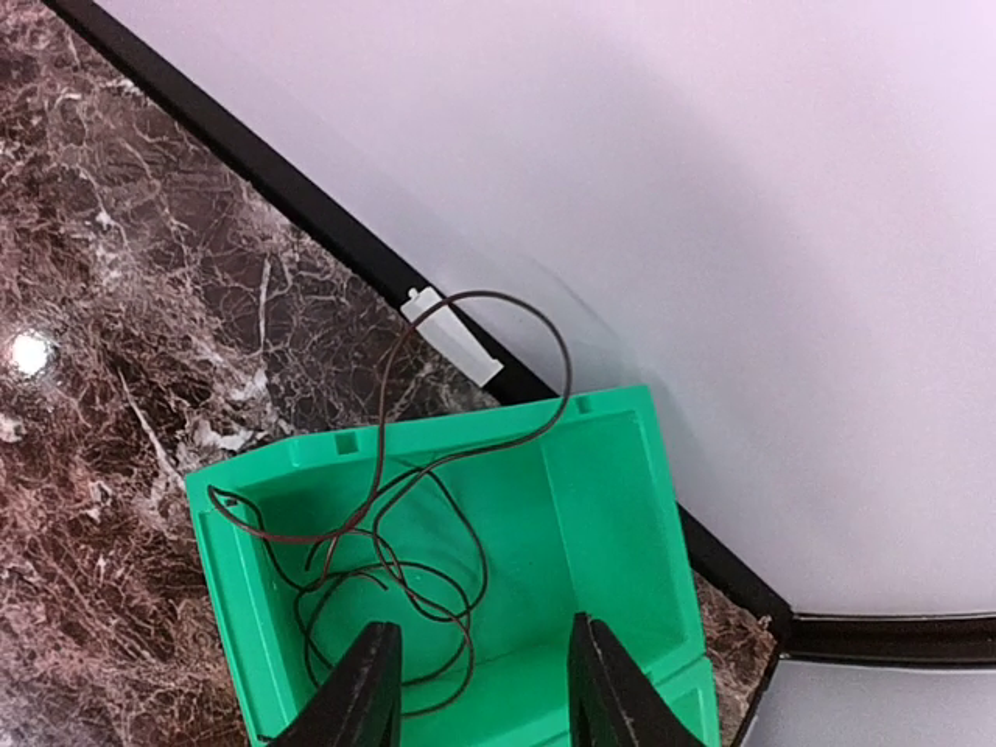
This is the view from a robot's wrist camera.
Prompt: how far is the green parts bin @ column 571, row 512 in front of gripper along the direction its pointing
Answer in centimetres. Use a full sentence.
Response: The fingertips would come level with the green parts bin @ column 571, row 512 after a forward move of 13.8 centimetres.

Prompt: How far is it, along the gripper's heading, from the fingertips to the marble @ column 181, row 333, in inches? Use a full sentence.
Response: Only counting the approach direction, the marble @ column 181, row 333 is forward of the fingertip plane by 5.5 inches.

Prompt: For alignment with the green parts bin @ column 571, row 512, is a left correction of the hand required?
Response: No.

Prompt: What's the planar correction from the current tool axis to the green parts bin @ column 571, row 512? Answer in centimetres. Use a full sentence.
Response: In gripper coordinates, pointing the fingers straight at the green parts bin @ column 571, row 512 calls for a shift of 4.2 centimetres to the right and 8.3 centimetres down.

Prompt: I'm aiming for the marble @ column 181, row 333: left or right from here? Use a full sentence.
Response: Compared with the jaws, the marble @ column 181, row 333 is off to the left.

